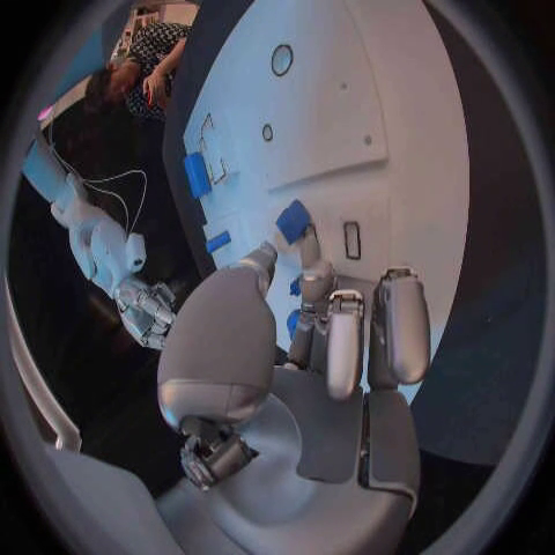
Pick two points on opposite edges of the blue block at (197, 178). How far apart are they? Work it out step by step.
Physical size ~ 5.8 cm
Edge pixels: (191, 154), (202, 195)
Apparent size = sqrt((202 - 191)**2 + (195 - 154)**2) = 42 px
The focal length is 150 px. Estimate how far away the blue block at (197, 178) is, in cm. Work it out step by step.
Distance from the camera = focal length * physical size / apparent size = 150 * 5.8 / 42 = 20.7 cm
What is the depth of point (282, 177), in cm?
12.0
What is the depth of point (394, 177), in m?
0.068
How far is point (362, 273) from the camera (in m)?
0.105
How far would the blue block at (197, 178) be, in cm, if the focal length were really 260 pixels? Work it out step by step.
Distance from the camera = focal length * physical size / apparent size = 260 * 5.8 / 42 = 35.9 cm
